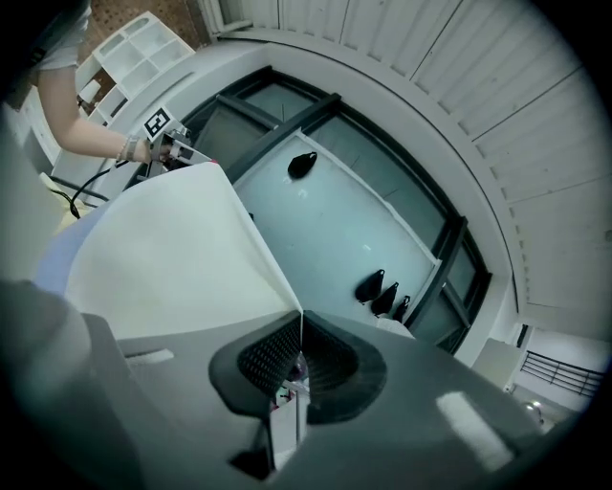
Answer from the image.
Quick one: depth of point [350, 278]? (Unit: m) Around 0.945 m.
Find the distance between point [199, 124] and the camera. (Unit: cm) Around 100.4 cm.
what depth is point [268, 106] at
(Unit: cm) Around 114.2 cm.
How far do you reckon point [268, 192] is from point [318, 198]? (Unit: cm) Around 35.2 cm.
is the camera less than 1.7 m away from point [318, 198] Yep.
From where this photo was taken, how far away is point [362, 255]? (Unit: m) Around 0.962 m.
